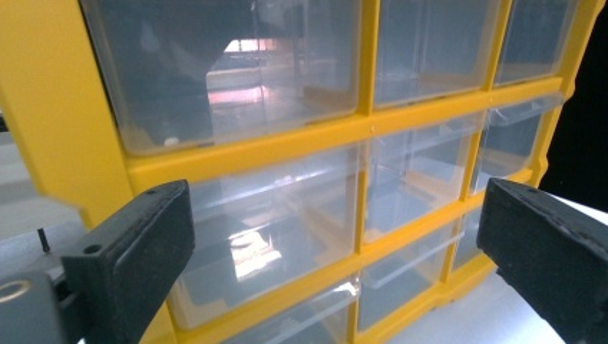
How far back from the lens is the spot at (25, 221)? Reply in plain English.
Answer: Seen from the camera, the spot at (25, 221) lies at a depth of 1.102 m.
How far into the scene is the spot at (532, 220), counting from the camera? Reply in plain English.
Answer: The spot at (532, 220) appears at a camera distance of 0.075 m.
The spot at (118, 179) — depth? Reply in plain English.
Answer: In this image, the depth of the spot at (118, 179) is roughly 0.105 m.
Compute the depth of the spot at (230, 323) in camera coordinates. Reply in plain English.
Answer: From the lens, the spot at (230, 323) is about 0.166 m away.
